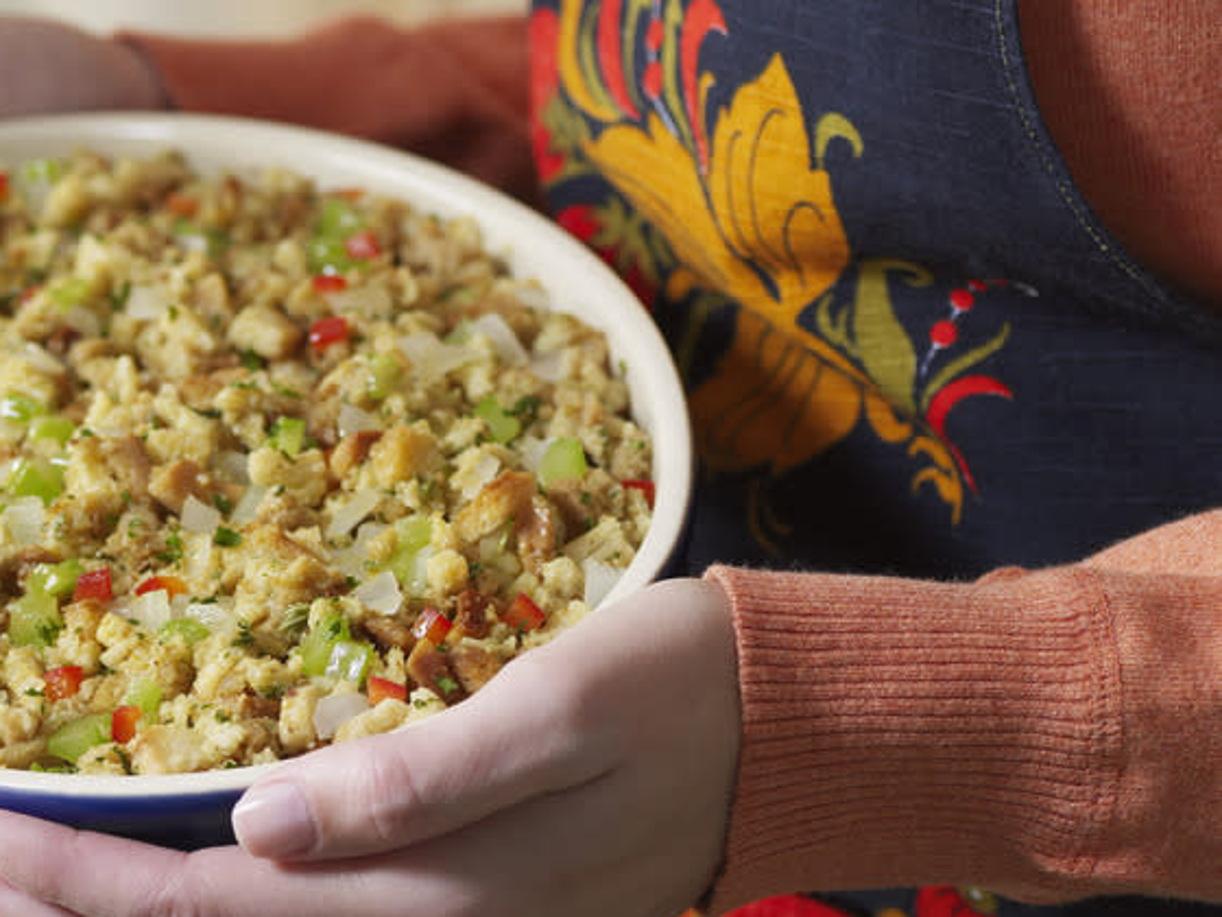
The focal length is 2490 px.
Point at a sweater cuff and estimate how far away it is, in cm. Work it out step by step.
Position in the image: (917, 734)
Endpoints: (743, 752), (1118, 712)
Size in the image = sqrt((1118 - 743)**2 + (752 - 712)**2) = 377 px
Real size ~ 7.5 cm
Distance from the camera = focal length * real size / size in the image = 2490 * 7.5 / 377 = 49.5 cm
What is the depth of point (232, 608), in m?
0.537
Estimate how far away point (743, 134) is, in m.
0.582
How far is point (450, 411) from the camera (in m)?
0.598
